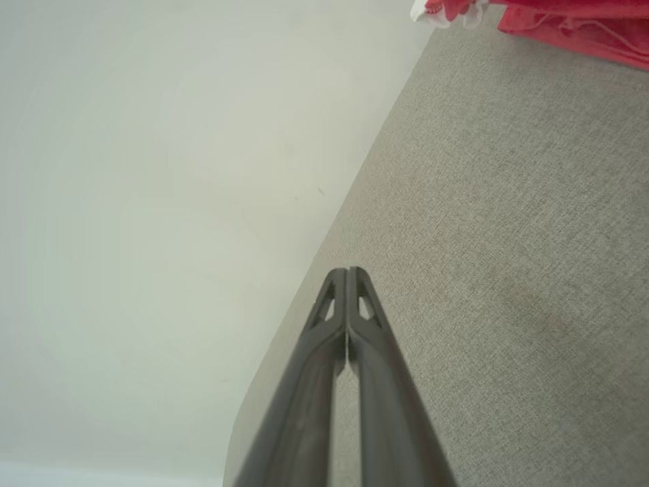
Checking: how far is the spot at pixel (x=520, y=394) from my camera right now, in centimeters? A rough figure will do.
14 centimeters

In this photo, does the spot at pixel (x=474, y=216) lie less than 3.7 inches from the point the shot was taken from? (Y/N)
N

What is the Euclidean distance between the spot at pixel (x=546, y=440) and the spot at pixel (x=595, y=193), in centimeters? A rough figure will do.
11 centimeters

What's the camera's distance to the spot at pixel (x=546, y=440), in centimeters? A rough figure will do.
12 centimeters

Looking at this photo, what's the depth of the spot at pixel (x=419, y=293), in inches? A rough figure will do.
9 inches

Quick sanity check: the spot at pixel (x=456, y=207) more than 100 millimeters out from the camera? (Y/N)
Y

